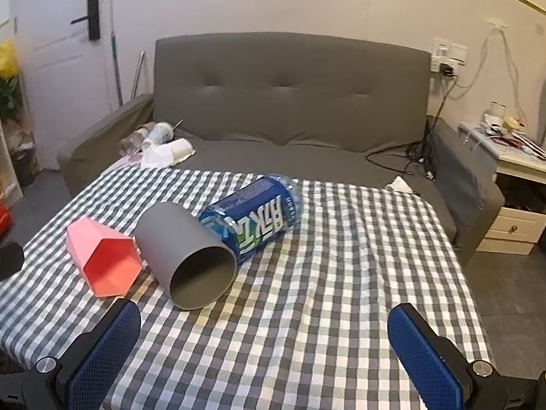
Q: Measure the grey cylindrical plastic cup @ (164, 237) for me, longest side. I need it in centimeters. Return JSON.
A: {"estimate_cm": 11.2}
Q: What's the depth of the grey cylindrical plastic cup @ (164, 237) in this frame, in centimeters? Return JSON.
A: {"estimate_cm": 25.5}
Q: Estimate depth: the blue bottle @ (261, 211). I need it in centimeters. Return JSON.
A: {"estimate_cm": 30.4}
